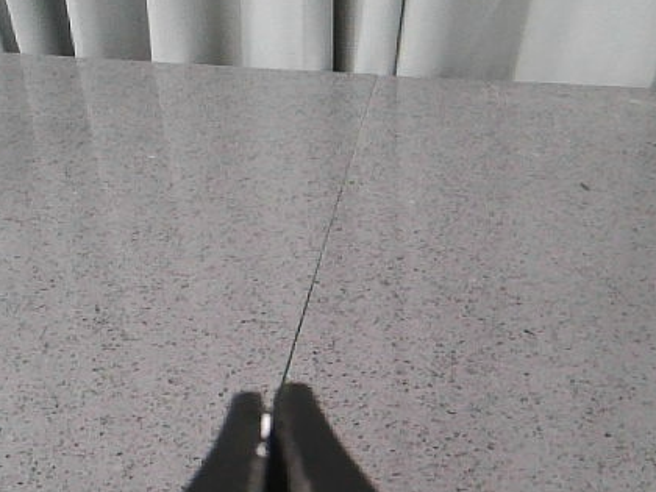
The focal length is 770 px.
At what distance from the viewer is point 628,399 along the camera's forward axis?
0.390 metres

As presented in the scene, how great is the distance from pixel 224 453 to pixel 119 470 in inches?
10.89

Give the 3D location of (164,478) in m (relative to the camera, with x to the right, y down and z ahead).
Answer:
(-0.073, 0.104, 0.341)

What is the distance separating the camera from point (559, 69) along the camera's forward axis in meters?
0.736

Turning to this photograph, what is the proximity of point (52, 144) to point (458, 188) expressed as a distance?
323mm

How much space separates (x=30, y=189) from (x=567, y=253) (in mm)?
373

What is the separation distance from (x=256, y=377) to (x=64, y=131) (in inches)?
13.29

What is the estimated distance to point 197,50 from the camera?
76.5 cm

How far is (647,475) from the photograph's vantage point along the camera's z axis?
1.156ft

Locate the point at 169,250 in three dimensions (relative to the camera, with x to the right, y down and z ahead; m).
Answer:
(-0.102, 0.003, 0.488)

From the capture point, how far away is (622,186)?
56.2cm

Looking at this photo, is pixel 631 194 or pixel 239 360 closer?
pixel 239 360

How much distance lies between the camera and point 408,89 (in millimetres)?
705

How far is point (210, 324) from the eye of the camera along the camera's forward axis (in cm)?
42.8

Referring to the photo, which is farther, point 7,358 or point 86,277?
point 86,277

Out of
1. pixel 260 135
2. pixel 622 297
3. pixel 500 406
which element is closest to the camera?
pixel 500 406

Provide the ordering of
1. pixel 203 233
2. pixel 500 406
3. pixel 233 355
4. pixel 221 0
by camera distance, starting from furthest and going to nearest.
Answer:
1. pixel 221 0
2. pixel 203 233
3. pixel 233 355
4. pixel 500 406

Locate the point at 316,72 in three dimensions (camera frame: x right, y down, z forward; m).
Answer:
(-0.011, -0.166, 0.737)

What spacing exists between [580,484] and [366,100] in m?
0.417

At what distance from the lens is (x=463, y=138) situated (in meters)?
0.623

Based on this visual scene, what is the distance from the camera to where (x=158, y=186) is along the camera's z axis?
21.81 inches

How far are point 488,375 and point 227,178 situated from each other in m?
0.255

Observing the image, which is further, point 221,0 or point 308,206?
point 221,0
